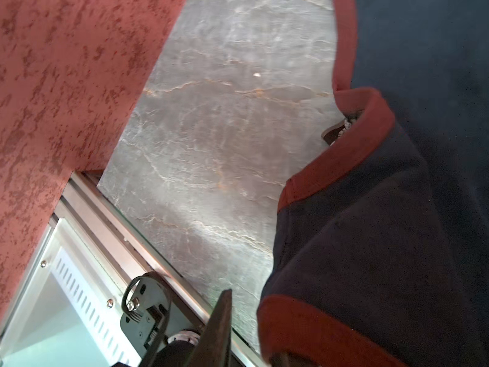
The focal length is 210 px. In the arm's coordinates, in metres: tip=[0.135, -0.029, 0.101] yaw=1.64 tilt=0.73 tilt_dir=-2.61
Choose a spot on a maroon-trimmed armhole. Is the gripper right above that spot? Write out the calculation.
Maroon-trimmed armhole: pixel (299, 330)
Where the gripper would land: (288, 261)
Gap right in the image ≈ 0.025 m
Gap up in the image ≈ 0.000 m
Image right, in the arm's axes = (cos(yaw), sin(yaw)) = (cos(1.64), sin(1.64)) = (-0.069, 0.998)
Image up, in the arm's axes = (-sin(yaw), cos(yaw)) = (-0.998, -0.069)
Move = gap right × image right + gap up × image up = 0.025 × (-0.069, 0.998) + 0.000 × (-0.998, -0.069) = (-0.002, 0.025) m
New position = tip + move = (0.135, -0.029) + (-0.002, 0.025) = (0.133, -0.004) m
Length of the move = √((-0.002)² + 0.025²) = 0.025 m
Lined up (within 0.02 m)? 0.025 ≥ 0.02, so no
